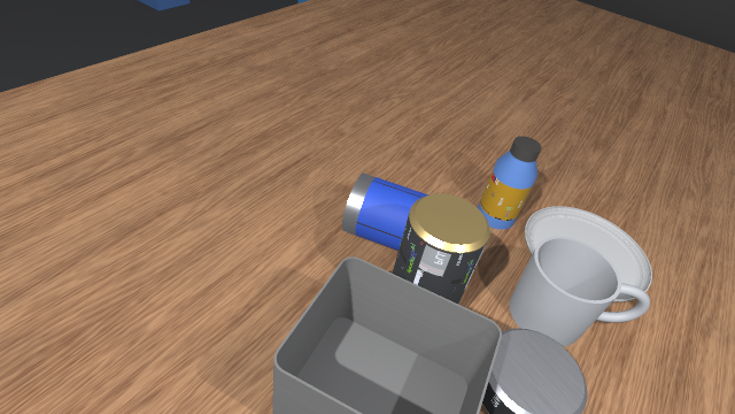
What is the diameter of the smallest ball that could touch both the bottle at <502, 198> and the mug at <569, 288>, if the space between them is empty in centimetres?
8
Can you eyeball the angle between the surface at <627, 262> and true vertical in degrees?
89
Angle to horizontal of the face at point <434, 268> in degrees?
90
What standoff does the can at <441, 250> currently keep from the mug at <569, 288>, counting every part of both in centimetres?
6
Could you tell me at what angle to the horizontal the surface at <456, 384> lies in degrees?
0
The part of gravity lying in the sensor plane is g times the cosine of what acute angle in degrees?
42
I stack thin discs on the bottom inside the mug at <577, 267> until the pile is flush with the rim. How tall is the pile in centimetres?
7
